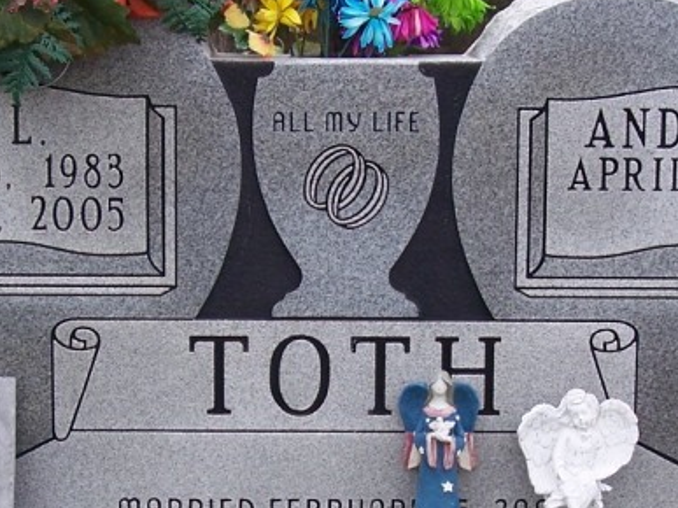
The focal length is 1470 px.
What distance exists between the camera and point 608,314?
3.71 m

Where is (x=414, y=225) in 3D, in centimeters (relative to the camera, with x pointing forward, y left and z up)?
(369, -19, 7)

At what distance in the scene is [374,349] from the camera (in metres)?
3.71

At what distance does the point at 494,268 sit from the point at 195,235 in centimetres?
75

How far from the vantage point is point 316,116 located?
3646 millimetres

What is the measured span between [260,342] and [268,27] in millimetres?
813

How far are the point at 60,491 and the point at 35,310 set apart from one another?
0.46 metres

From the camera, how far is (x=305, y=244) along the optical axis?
368cm

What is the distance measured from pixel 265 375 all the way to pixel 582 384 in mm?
803

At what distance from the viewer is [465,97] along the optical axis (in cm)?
365

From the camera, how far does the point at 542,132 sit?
3655mm

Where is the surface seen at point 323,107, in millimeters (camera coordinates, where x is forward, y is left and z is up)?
(3644, 39, 362)

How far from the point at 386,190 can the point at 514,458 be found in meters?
0.75

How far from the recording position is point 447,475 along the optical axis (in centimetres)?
358

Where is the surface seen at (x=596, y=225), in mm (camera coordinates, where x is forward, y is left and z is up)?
(3688, -644, 72)

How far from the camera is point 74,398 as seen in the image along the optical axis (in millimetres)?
3684

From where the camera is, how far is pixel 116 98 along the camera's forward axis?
11.8ft

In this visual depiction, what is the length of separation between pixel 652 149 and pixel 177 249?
3.96 feet
